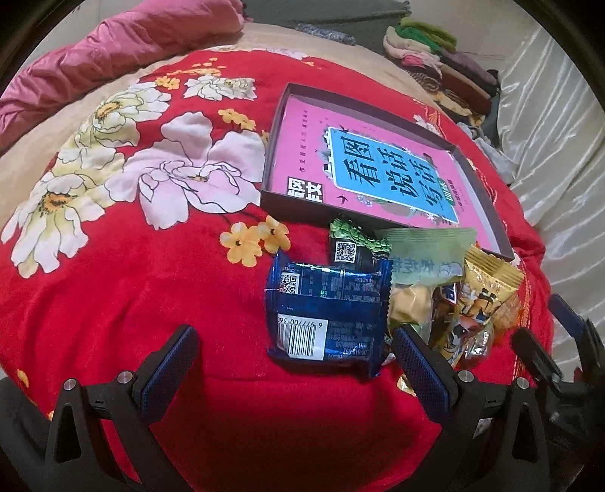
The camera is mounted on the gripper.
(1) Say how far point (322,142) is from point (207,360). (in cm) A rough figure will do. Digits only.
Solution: 24
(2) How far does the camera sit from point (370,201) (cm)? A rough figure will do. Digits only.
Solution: 21
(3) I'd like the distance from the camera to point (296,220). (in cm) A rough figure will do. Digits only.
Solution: 16
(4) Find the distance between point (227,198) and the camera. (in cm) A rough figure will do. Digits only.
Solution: 15
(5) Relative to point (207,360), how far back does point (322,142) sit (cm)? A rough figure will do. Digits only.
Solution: 12
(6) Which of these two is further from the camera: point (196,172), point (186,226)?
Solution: point (196,172)
